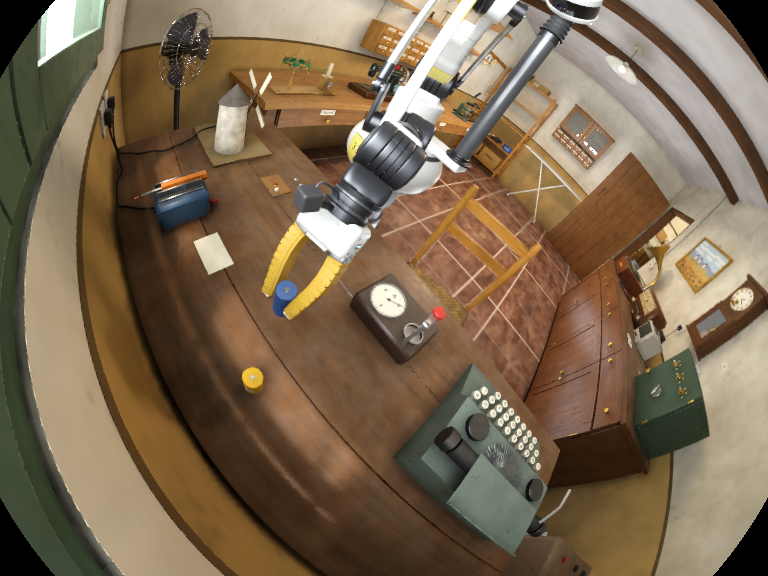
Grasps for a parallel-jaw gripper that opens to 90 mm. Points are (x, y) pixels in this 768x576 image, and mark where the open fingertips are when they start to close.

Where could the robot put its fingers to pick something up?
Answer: [[237, 383], [269, 380]]

